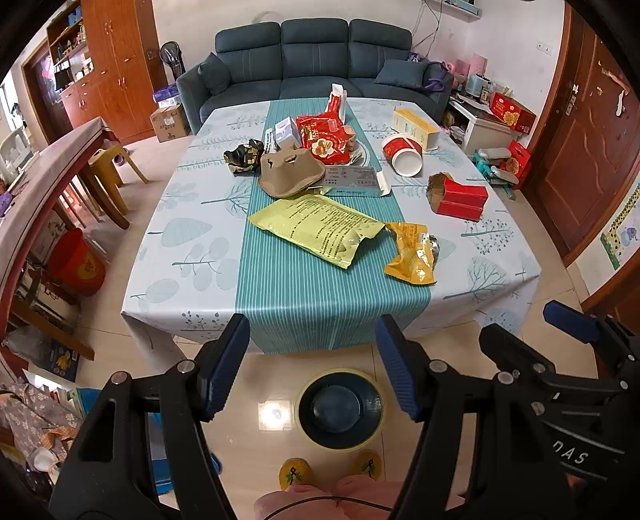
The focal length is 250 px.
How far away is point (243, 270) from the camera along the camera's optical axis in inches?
11.96

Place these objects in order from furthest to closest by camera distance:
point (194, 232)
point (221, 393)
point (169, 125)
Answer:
1. point (169, 125)
2. point (194, 232)
3. point (221, 393)

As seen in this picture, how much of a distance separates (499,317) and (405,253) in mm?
278

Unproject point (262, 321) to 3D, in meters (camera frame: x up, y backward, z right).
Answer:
(-0.079, -0.276, -0.063)

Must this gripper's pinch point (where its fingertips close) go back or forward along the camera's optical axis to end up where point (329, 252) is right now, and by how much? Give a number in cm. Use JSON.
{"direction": "forward", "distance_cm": 15.9}

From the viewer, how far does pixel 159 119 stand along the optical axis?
1.713 m

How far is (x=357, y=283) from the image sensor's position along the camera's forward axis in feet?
0.955

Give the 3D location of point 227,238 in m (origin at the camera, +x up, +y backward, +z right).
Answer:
(0.021, -0.334, -0.126)

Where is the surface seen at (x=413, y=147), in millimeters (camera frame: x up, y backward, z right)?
(188, -385, 174)

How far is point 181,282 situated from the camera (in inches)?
11.49

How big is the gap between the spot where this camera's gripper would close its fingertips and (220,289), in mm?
196

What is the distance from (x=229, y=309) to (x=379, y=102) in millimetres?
729

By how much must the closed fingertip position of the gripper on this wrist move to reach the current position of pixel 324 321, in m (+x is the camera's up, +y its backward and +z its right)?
(-0.046, -0.155, 0.011)

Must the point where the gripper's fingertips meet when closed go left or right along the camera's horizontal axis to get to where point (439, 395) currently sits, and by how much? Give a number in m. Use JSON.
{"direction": "right", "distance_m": 0.042}

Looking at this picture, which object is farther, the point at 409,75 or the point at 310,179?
the point at 409,75

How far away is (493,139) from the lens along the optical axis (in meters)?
1.400

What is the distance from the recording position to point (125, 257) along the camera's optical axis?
112.9cm

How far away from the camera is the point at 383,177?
39.5 centimetres

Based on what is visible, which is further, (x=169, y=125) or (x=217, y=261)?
(x=169, y=125)

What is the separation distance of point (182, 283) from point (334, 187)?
26.0 cm

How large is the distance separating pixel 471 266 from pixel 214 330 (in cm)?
36.1

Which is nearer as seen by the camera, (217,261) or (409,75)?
(217,261)

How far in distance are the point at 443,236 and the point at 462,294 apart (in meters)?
0.096

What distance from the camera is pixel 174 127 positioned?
1.815 metres

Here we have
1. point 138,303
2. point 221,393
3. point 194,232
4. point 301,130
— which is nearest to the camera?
point 221,393

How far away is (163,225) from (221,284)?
0.555ft

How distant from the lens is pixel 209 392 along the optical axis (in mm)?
73
